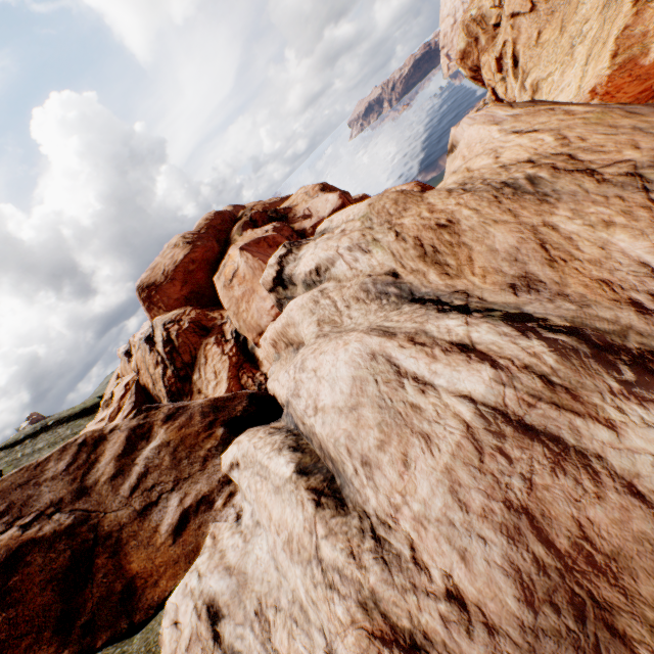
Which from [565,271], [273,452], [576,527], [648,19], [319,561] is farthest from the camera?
[648,19]

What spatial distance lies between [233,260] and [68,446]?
1143 inches

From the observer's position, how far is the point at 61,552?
404 centimetres

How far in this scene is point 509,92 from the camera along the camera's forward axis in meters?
31.9

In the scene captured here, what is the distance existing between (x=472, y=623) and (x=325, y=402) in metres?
1.80

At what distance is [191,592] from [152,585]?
0.86 meters

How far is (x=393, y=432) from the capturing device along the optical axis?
2.60 meters

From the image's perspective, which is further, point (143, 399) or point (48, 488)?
point (143, 399)

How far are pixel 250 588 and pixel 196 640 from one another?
0.57 metres

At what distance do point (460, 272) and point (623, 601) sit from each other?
2704mm

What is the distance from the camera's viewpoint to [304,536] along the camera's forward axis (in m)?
2.72

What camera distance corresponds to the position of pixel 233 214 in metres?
54.5

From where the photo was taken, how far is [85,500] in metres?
4.66

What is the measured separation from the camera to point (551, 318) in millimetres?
2697

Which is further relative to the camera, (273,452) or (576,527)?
(273,452)

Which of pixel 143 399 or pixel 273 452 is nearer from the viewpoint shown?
pixel 273 452

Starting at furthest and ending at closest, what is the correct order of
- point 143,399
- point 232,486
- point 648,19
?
point 143,399, point 648,19, point 232,486

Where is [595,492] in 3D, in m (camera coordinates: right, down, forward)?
(1.67, 1.03, 2.04)

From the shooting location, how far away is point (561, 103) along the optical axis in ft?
15.5

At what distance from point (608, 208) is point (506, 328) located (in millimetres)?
1593

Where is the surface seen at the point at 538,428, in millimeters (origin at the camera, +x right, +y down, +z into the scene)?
(1465, 706, 2270)

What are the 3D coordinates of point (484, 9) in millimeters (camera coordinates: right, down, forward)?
(18256, -36690, 37812)

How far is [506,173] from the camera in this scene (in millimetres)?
3988
